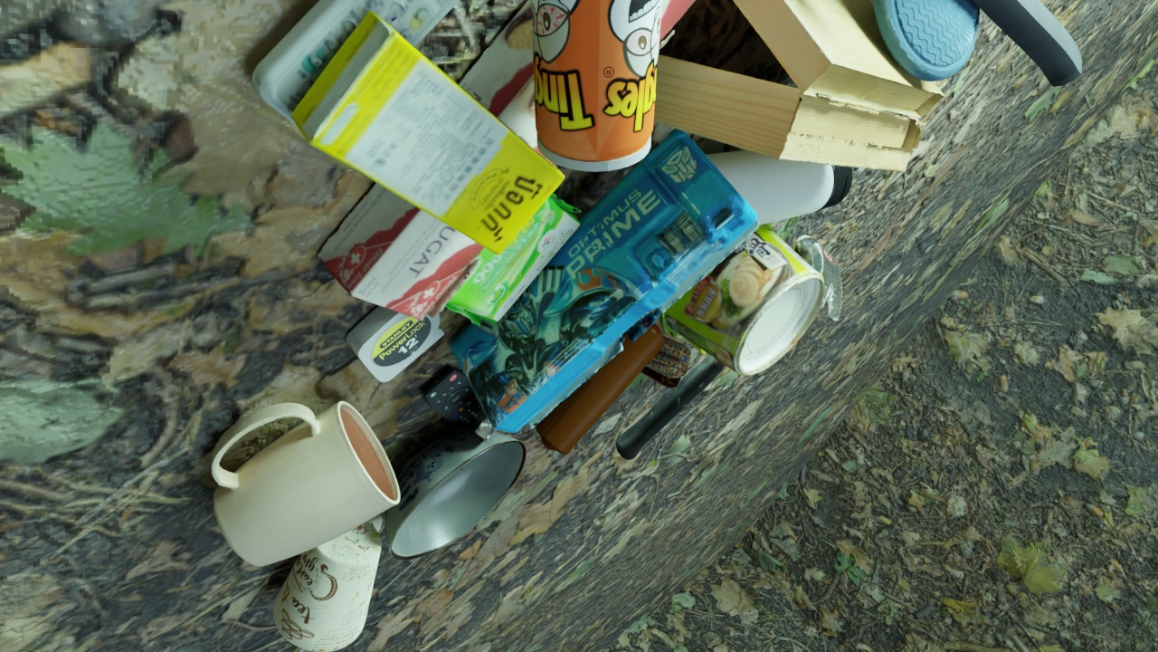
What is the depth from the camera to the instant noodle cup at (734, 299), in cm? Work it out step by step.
Edges: (801, 256), (705, 353)
True size parallel to the image plane ~ 12.9 cm
Size in pixels = sqrt((801 - 705)**2 + (353 - 256)**2) = 136 px
Focal length ~ 830 px
Distance from the camera = focal length * true size / size in pixels = 830 * 12.9 / 136 = 78.7 cm
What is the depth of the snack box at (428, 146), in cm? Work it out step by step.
Edges: (326, 65), (521, 229)
True size parallel to the image plane ~ 12.8 cm
Size in pixels = sqrt((521 - 326)**2 + (229 - 65)**2) = 255 px
Distance from the camera = focal length * true size / size in pixels = 830 * 12.8 / 255 = 41.7 cm
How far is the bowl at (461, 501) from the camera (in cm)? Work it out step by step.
Edges: (388, 549), (513, 437)
True size parallel to the image plane ~ 15.5 cm
Size in pixels = sqrt((513 - 388)**2 + (549 - 437)**2) = 168 px
Distance from the camera = focal length * true size / size in pixels = 830 * 15.5 / 168 = 76.6 cm
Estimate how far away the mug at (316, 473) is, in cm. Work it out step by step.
Edges: (215, 517), (377, 437)
True size parallel to the image plane ~ 12.3 cm
Size in pixels = sqrt((377 - 215)**2 + (517 - 437)**2) = 181 px
Distance from the camera = focal length * true size / size in pixels = 830 * 12.3 / 181 = 56.4 cm
